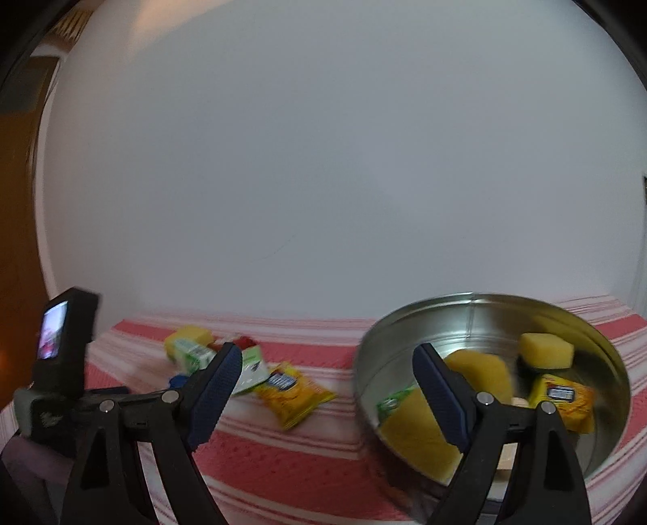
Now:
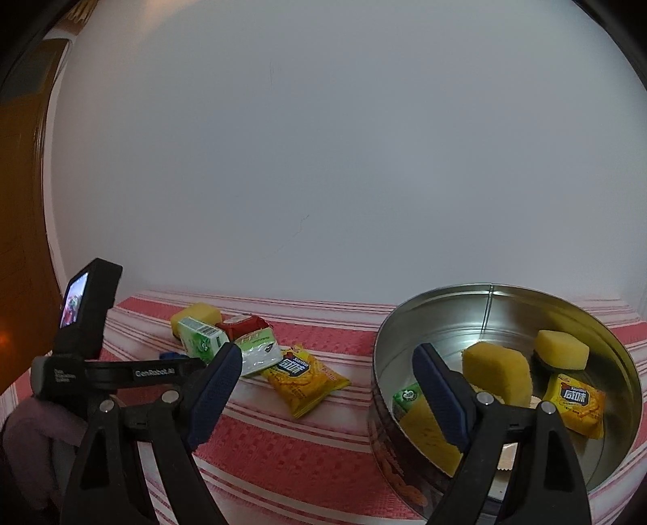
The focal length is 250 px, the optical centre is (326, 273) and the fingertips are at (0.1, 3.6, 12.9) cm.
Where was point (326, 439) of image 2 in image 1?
[315, 448]
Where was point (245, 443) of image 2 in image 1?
[238, 455]
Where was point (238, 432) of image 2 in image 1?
[231, 445]
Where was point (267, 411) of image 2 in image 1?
[258, 424]
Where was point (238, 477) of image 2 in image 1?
[232, 486]
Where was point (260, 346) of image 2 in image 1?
[247, 365]
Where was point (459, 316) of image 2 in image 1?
[441, 326]
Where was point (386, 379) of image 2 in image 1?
[371, 390]
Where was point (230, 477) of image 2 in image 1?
[225, 486]
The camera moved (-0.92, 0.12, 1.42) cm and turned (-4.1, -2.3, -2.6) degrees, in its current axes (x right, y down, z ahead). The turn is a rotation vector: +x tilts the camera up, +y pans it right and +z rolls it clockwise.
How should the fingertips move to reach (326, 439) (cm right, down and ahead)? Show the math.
Same point in image 1: (315, 448)
Lens distortion: too large to triangulate
Depth ≈ 17.2 cm
Right of the camera ≈ -0.1 cm
Down from the camera ≈ 13.6 cm
From the fingertips = (right, down, depth) − fingertips = (-0.1, 13.6, 17.2) − (0.1, 3.6, 12.9) = (-0.2, 10.0, 4.3) cm
Would closing now pinch that exact spot? no
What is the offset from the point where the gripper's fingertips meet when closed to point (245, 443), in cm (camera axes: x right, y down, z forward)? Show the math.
Same point in image 1: (238, 455)
Lens distortion: too large to triangulate
Depth ≈ 16.5 cm
Right of the camera ≈ -6.8 cm
Down from the camera ≈ 14.3 cm
From the fingertips = (right, down, depth) − fingertips = (-6.8, 14.3, 16.5) − (0.1, 3.6, 12.9) = (-6.9, 10.7, 3.6) cm
Would closing now pinch that exact spot? no
